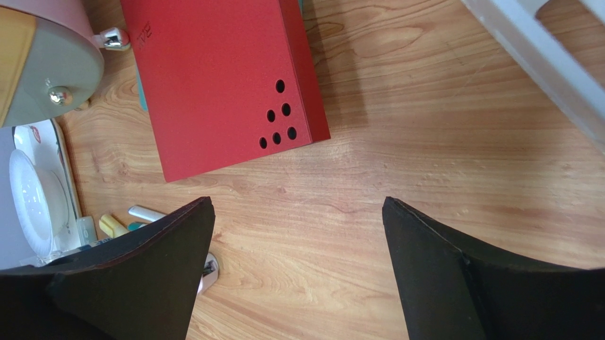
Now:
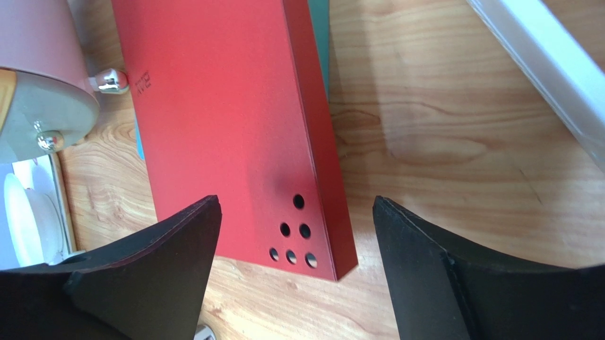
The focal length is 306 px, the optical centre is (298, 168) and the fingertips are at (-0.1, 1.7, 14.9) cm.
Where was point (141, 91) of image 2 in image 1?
[142, 43]
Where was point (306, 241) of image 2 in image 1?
[288, 118]
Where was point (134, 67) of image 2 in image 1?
[135, 23]
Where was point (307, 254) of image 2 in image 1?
[289, 128]
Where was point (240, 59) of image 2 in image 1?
out of view
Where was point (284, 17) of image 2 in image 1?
out of view
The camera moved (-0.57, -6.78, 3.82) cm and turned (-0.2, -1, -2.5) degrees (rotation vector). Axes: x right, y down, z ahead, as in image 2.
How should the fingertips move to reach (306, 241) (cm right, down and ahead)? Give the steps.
Same point in image 1: (288, 118)
Lens distortion: small
With the camera's turn undone = (288, 118) rotated by (0.2, 1, 2.5) degrees = (296, 117)
Shift in y = 117 - 241 = -124 px
Pixels from centre = 117 - 168 = -51 px
Depth = (focal length * move down - pixels from centre * move ahead) / shift = (306 * (-6.78) - (-51) * 3.82) / (-124) = (-2074.68 - (-194.82)) / (-124) = -1879.86 / (-124) = 15.2 cm
Right of the camera = (x - centre x) * depth / focal length = (306 - 298) * 15.2 / 306 = 0.4 cm
Down from the camera = (y - centre y) * depth / focal length = (241 - 168) * 15.2 / 306 = 3.6 cm
From the fingertips = (right, down, depth) - fingertips = (0.4, 3.6, 15.2) - (-0.1, 1.7, 14.9) = (0.5, 1.9, 0.3) cm
Would closing now pinch that exact spot? maybe
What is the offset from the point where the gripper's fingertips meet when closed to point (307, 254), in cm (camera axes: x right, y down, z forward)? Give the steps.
Same point in image 1: (289, 128)
Lens distortion: small
With the camera's turn undone = (289, 128) rotated by (0.2, 1, 2.5) degrees = (296, 127)
Shift in y = 127 - 254 = -127 px
Pixels from centre = 127 - 168 = -41 px
Depth = (focal length * move down - pixels from centre * move ahead) / shift = (306 * (-6.78) - (-41) * 3.82) / (-127) = (-2074.68 - (-156.62)) / (-127) = -1918.06 / (-127) = 15.1 cm
Right of the camera = (x - centre x) * depth / focal length = (307 - 298) * 15.1 / 306 = 0.4 cm
Down from the camera = (y - centre y) * depth / focal length = (254 - 168) * 15.1 / 306 = 4.2 cm
From the fingertips = (right, down, depth) - fingertips = (0.4, 4.2, 15.1) - (-0.1, 1.7, 14.9) = (0.5, 2.5, 0.2) cm
Would closing now pinch that exact spot? maybe
